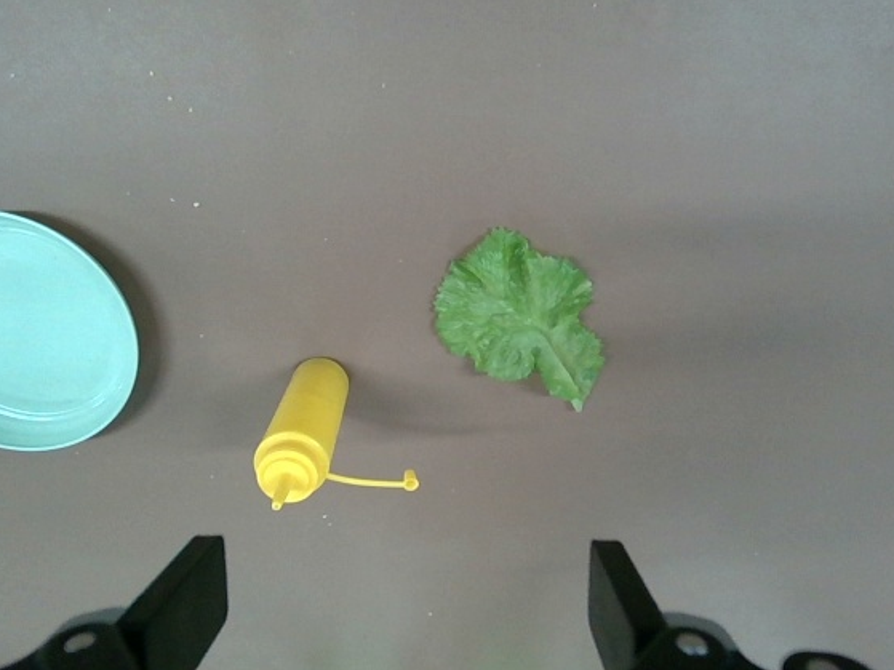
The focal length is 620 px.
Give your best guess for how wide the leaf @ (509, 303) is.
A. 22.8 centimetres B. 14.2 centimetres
B
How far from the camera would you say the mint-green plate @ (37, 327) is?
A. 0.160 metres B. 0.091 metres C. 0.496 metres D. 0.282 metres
C
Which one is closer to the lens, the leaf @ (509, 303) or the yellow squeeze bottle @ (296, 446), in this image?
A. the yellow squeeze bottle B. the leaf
A
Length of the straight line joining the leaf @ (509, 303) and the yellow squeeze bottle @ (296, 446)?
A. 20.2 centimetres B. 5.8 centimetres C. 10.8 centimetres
A
